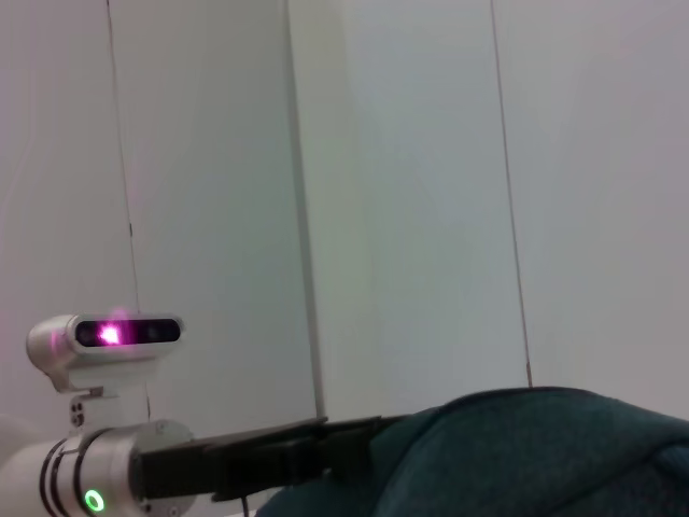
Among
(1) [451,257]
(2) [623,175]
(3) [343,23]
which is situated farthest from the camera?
(3) [343,23]

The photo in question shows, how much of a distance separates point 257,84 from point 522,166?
2.612 feet

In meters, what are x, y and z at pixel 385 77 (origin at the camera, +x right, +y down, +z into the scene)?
(0.048, -0.257, 0.914)

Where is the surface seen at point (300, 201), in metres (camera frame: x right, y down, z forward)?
(-0.106, -0.122, 1.350)

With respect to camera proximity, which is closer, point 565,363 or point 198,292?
point 565,363

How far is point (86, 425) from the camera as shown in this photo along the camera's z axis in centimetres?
34.4

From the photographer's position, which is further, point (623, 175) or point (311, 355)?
point (311, 355)

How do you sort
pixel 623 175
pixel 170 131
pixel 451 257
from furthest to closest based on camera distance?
pixel 170 131 → pixel 451 257 → pixel 623 175

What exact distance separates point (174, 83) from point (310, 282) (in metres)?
0.476

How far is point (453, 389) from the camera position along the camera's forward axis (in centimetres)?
84.2

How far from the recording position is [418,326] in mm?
918

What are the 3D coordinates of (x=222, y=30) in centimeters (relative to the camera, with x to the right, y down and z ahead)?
(-25.4, -45.2, 129.0)

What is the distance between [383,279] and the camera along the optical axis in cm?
101.0

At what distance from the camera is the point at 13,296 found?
4.102ft

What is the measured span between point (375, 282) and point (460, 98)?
379 mm

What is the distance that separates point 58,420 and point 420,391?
790 mm

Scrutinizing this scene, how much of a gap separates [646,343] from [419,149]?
0.407 meters

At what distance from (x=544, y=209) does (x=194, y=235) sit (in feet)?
2.793

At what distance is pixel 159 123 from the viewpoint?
4.191 ft

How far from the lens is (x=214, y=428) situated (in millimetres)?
1392

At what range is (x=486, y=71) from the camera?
0.696 metres

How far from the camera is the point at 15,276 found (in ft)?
4.090

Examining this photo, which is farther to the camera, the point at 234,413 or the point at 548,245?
the point at 234,413
